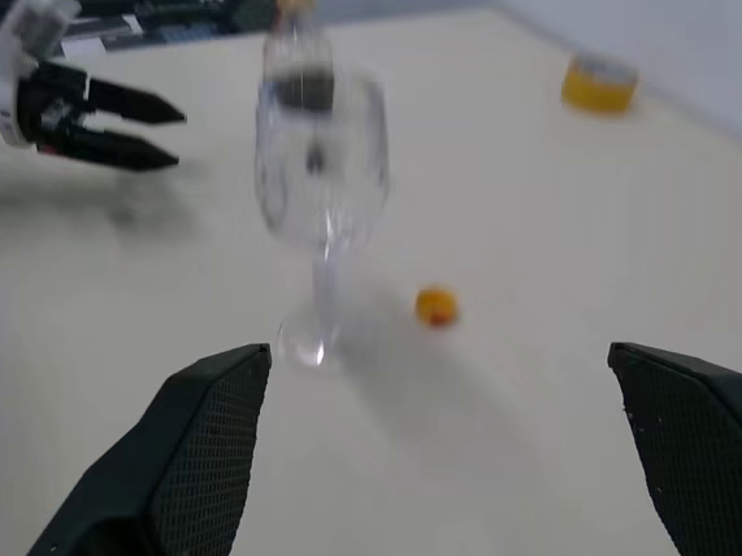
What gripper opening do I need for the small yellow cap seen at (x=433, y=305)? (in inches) Around 1.2 inches.
